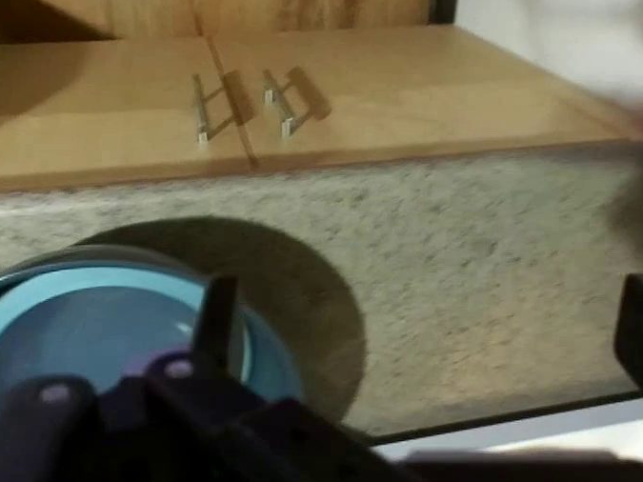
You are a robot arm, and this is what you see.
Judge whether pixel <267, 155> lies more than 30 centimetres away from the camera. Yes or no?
Yes.
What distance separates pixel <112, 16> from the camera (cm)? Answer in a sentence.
In camera coordinates, pixel <112, 16> has a depth of 130.0 centimetres.
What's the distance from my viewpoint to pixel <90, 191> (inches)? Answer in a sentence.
The estimated depth of pixel <90, 191> from the camera is 22.1 inches.
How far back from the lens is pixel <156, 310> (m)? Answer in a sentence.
The distance from the camera to pixel <156, 310> is 0.566 metres.
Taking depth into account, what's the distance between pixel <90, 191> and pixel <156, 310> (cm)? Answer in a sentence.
The real-world distance between pixel <90, 191> and pixel <156, 310> is approximately 11.0 centimetres.
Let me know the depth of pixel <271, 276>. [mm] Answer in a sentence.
Relative to the camera, pixel <271, 276> sits at a depth of 612 millimetres.
